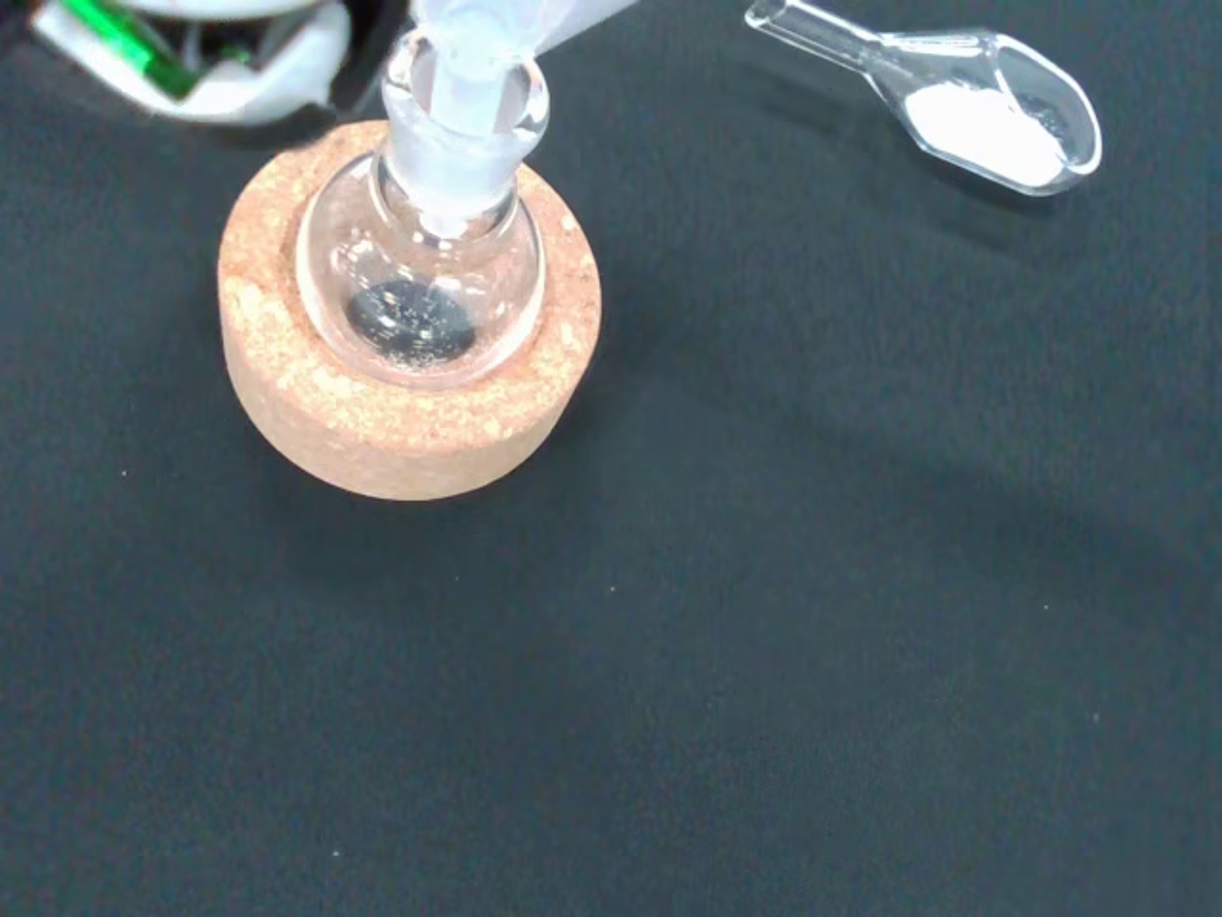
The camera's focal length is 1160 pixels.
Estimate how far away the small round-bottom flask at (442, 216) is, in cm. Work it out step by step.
Physical span ≈ 4.4 cm
Edges: (326, 183), (543, 245)
Apparent span = √((543 − 326)² + (245 − 183)²) = 226 px
Distance from the camera = focal length × physical span ÷ apparent span = 1160 × 4.4 ÷ 226 = 22.6 cm
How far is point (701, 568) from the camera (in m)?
0.267
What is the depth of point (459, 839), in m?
0.232
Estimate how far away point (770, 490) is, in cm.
27.9
